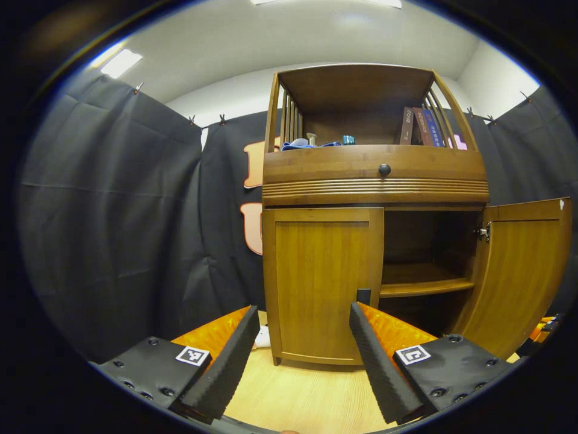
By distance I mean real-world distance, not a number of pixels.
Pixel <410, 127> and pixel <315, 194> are 48 cm apart.
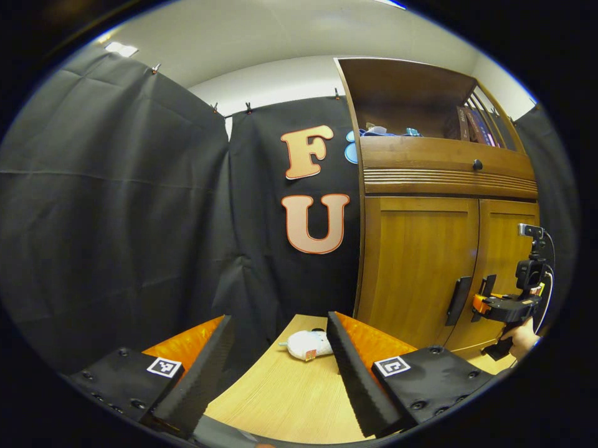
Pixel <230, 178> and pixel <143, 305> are 87 cm apart.
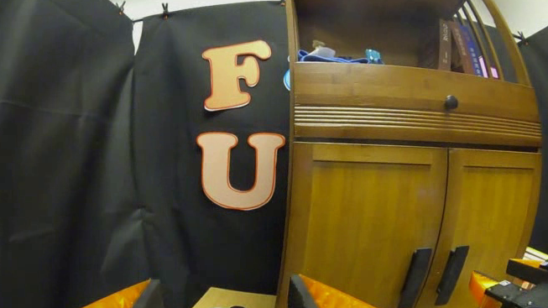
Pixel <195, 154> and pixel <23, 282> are 82 cm apart.
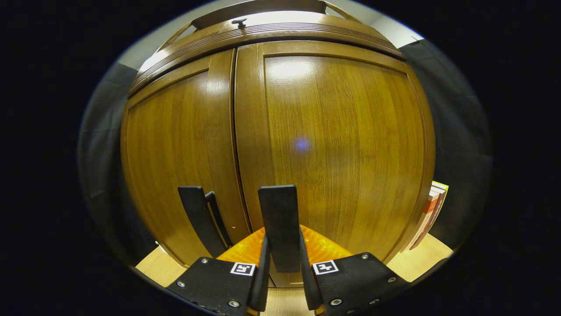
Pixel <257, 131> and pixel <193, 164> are 11 cm apart.
